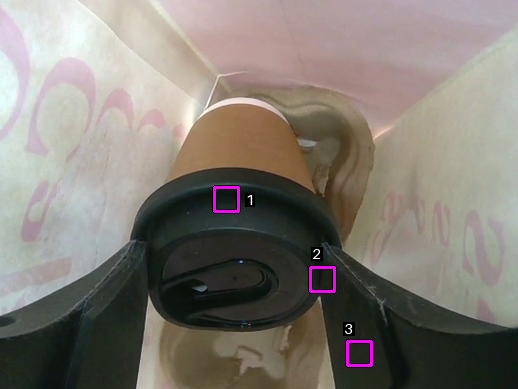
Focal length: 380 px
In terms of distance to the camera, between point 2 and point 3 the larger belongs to point 2.
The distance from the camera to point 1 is 13.2 centimetres.
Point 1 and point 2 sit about 4.6 centimetres from each other.
